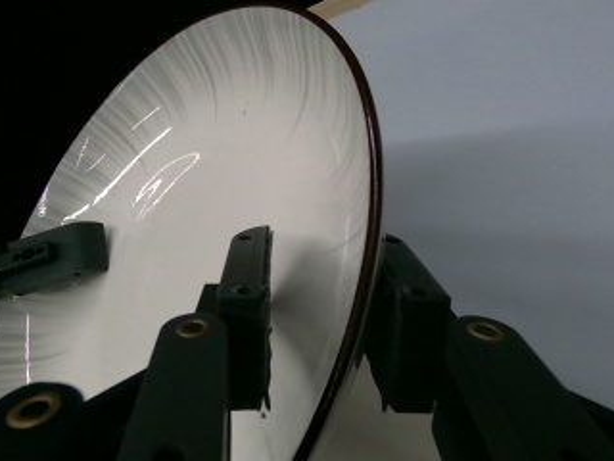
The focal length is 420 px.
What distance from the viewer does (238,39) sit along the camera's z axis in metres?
0.161

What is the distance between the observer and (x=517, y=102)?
0.749 feet

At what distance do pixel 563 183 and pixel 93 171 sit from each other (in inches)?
8.72

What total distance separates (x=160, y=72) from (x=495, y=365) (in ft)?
0.606

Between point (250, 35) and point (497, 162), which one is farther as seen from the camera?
point (497, 162)

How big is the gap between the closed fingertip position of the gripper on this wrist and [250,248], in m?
0.026

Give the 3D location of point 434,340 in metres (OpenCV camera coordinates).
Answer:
(0.022, 0.019, 0.073)

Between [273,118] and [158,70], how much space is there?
0.075m

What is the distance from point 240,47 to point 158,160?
0.068 meters

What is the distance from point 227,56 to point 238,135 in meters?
0.032

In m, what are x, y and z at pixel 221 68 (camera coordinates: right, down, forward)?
(-0.036, -0.068, 0.171)

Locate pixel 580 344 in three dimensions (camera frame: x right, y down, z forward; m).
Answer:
(0.095, 0.040, 0.153)

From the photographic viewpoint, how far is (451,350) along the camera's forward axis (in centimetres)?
6.7

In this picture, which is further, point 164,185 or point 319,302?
point 164,185

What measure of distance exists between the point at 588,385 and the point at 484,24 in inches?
9.07

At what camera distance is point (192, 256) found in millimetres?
167

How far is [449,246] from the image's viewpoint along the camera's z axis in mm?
203

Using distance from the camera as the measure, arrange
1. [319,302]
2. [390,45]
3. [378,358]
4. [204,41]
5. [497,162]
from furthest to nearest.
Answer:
[390,45] → [497,162] → [204,41] → [319,302] → [378,358]

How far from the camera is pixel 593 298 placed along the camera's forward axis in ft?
0.521

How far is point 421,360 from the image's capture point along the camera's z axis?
0.073 meters

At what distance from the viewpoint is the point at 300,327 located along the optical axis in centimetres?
10.5

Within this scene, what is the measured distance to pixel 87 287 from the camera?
185 millimetres

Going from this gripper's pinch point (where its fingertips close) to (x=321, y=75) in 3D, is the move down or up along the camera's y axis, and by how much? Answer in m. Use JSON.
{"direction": "up", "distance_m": 0.051}

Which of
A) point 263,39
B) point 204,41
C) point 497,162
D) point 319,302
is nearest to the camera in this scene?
point 319,302

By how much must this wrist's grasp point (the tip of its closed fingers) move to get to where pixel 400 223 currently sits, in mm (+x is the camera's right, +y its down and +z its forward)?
(50, -10, 115)

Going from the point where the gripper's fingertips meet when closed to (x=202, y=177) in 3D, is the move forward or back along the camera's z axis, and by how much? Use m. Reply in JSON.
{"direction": "forward", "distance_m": 0.065}

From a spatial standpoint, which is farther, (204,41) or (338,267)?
(204,41)
